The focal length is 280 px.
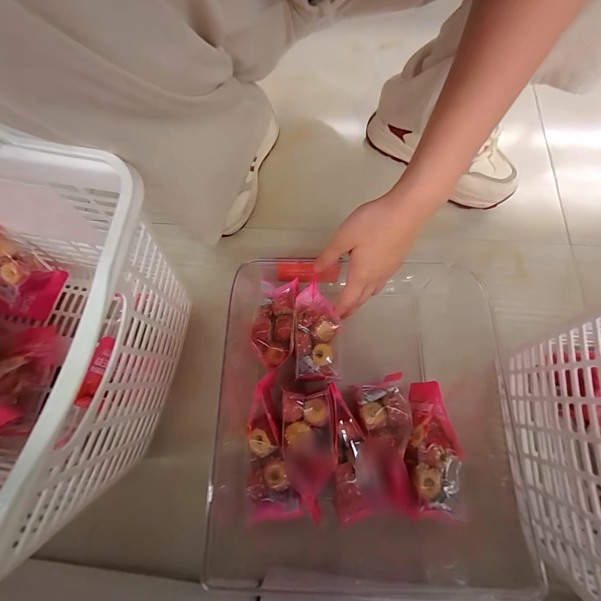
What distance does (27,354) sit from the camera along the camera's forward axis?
1.163 feet

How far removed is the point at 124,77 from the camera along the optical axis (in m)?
0.163

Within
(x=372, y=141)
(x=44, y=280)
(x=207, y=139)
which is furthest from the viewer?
(x=372, y=141)

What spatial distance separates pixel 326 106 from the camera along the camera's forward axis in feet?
1.996

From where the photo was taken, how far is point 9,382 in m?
0.335

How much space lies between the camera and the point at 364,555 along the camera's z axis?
0.936 ft

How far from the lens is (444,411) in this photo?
299mm

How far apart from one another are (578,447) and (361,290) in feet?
0.772

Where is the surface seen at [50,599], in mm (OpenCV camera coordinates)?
(-247, 295, 278)

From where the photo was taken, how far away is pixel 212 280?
1.411 ft

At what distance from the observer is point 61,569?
0.968ft

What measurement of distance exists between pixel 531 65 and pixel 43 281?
1.865ft

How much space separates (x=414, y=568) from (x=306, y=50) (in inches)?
32.64

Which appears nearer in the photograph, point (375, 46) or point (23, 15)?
point (23, 15)

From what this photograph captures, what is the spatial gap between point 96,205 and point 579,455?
0.493 meters

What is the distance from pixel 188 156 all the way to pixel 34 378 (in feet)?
1.113

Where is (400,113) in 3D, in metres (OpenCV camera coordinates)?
(0.150, -0.281, 0.422)

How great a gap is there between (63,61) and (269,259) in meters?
0.221

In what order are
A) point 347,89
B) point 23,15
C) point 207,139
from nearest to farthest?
point 23,15
point 207,139
point 347,89

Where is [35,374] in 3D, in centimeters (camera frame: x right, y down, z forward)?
(-33.6, 9.4, 35.8)

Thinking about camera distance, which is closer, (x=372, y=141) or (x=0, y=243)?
(x=0, y=243)

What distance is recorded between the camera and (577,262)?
0.433 m

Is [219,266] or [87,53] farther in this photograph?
[219,266]
